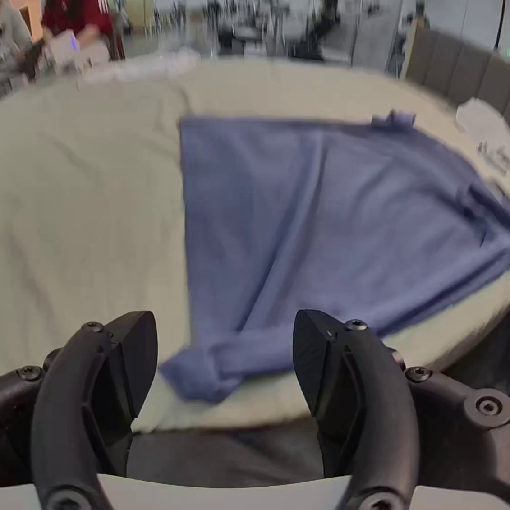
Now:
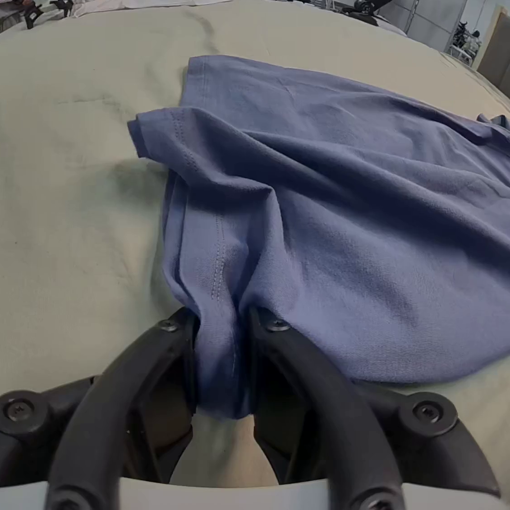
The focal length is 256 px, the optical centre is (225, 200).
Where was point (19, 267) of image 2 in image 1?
[127, 210]
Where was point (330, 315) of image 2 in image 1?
[258, 204]
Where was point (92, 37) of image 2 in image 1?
[107, 105]
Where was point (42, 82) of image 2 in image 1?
[91, 136]
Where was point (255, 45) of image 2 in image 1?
[216, 104]
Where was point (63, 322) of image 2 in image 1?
[156, 222]
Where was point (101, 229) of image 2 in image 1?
[164, 192]
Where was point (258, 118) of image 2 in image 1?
[222, 145]
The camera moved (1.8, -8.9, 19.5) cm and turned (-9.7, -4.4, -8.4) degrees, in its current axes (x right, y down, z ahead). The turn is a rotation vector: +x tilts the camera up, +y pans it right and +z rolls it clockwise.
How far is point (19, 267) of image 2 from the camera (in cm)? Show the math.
Match in image 1: (127, 210)
Lens distortion: too large to triangulate
Estimated depth ~ 10.6 cm
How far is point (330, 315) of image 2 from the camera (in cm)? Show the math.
Match in image 1: (258, 204)
Lens distortion: too large to triangulate
Estimated depth ~ 10.0 cm
